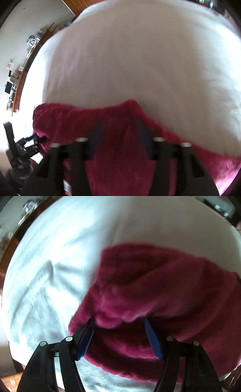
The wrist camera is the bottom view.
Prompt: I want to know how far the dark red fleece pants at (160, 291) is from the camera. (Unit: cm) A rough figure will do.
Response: 10 cm.

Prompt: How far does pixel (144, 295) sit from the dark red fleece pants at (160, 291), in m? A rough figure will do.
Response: 0.02 m.

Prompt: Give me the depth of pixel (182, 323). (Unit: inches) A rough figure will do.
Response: 4 in.

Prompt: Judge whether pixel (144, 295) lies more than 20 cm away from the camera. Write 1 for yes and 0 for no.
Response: 0

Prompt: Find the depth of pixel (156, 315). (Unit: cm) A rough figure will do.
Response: 11 cm.

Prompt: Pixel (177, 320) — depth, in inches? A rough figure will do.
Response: 4 in.

